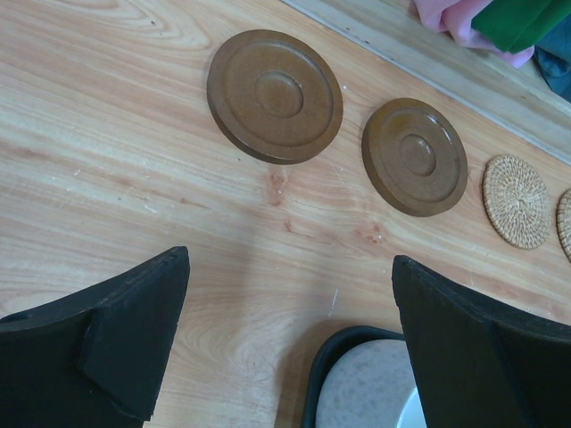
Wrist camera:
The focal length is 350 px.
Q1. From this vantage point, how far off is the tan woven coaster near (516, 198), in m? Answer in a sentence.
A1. The tan woven coaster near (516, 198) sits 0.351m from the camera.

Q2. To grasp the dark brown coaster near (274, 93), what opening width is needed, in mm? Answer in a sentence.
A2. To fit around the dark brown coaster near (274, 93), the fingers should spread 107mm.

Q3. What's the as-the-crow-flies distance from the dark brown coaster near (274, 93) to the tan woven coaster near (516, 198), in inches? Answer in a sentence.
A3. Measured point to point, the dark brown coaster near (274, 93) and the tan woven coaster near (516, 198) are 10.5in apart.

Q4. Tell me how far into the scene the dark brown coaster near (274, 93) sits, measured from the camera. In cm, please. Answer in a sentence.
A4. The depth of the dark brown coaster near (274, 93) is 27.1cm.

